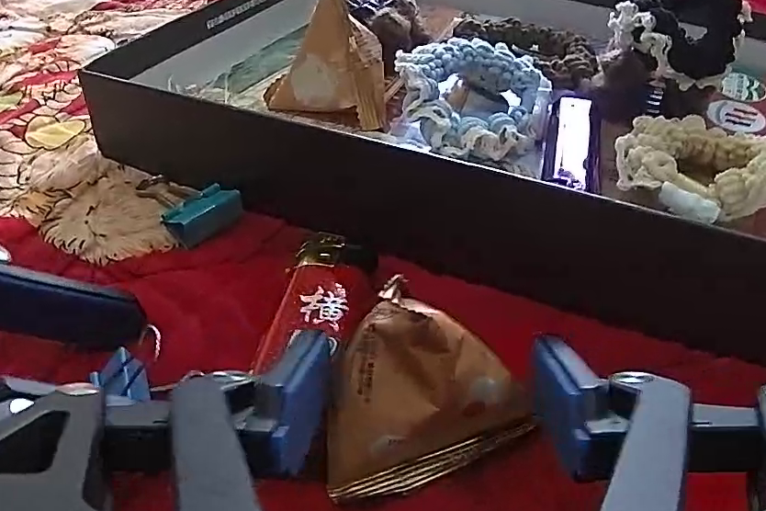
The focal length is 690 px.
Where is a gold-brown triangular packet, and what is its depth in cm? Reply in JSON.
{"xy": [429, 393], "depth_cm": 14.1}
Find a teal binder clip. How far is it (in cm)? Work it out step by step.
Pixel: (204, 214)
Endpoints: (171, 234), (240, 194)
Span in the image = sqrt((240 - 171)^2 + (234 - 194)^2) = 80 px
Physical span: about 2.8 cm
Distance from the camera = focal length * physical span / span in the image = 690 * 2.8 / 80 = 24.1 cm
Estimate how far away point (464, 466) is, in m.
0.148
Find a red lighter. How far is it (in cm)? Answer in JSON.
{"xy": [314, 306], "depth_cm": 19.0}
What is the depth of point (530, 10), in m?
0.382
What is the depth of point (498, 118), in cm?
26.1
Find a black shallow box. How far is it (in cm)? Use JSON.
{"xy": [622, 265], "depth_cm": 18.4}
